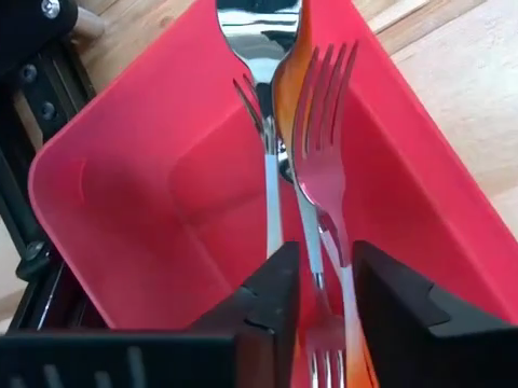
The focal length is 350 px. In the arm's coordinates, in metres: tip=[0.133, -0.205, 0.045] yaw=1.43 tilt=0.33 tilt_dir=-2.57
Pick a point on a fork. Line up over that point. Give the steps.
Fork: pixel (317, 130)
Where the gripper would land: (345, 225)
Gap right in the picture ≈ -0.005 m
Gap up in the picture ≈ 0.040 m
Picture right, in the arm's axes = (cos(yaw), sin(yaw)) = (cos(1.43), sin(1.43)) = (0.140, 0.990)
Picture up, in the arm's axes = (-sin(yaw), cos(yaw)) = (-0.990, 0.140)
Move = gap right × picture right + gap up × picture up = -0.005 × (0.140, 0.990) + 0.040 × (-0.990, 0.140) = (-0.040, 0.001) m
Target = tip + move = (0.133, -0.205) + (-0.040, 0.001) = (0.093, -0.204) m
Length of the move = √((-0.040)² + 0.001²) = 0.040 m
Lined up before moving (within 0.02 m)? 0.040 ≥ 0.02, so no
